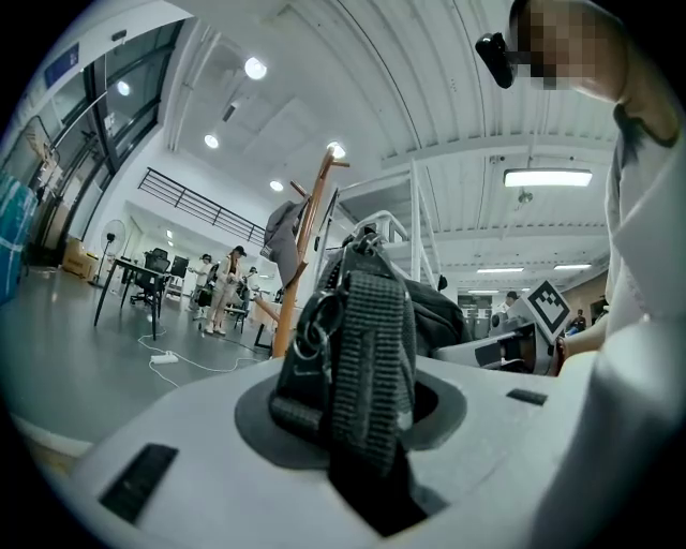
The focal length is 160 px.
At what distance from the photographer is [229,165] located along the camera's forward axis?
4.21m

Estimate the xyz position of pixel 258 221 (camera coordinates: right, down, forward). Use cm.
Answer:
(-336.9, -192.3, 572.5)

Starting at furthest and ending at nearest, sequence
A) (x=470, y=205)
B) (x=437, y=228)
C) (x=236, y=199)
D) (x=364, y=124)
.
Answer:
(x=236, y=199) > (x=437, y=228) > (x=470, y=205) > (x=364, y=124)

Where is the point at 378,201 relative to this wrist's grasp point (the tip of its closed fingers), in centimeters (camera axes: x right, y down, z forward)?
(22.6, -53.8, 94.9)

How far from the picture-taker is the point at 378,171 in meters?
1.85

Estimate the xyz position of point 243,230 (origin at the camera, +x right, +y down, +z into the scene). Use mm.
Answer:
(-3735, -1499, 5296)

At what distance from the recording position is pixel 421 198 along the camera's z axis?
91.0 centimetres

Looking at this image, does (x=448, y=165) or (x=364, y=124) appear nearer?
(x=364, y=124)

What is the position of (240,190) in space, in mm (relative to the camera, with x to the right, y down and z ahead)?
(-3853, -2964, 4988)

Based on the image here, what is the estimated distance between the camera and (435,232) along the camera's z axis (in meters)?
2.99

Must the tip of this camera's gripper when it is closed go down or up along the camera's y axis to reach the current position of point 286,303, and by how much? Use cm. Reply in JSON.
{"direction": "down", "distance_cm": 3.7}

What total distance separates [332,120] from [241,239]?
5.40 m

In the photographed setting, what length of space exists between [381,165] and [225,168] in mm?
5710

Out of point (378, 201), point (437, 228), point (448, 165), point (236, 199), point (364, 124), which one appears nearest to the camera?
point (378, 201)

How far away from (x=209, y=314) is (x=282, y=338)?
9.478 ft

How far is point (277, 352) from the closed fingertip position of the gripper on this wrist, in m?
0.38

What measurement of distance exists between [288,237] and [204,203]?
6174 mm

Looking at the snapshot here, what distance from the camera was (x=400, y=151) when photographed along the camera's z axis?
1565 mm

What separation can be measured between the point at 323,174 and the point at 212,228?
5.94 metres

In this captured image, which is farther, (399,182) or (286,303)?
(399,182)

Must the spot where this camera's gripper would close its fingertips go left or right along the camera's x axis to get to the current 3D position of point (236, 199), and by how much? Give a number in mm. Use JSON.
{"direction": "left", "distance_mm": 3943}

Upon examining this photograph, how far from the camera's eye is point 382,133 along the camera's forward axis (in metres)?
1.38

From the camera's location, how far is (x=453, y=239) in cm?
280.0

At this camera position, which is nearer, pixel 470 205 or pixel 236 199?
pixel 470 205

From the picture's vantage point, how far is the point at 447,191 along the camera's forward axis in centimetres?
193.5

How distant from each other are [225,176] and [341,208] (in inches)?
238.82

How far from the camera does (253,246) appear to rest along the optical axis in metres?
5.59
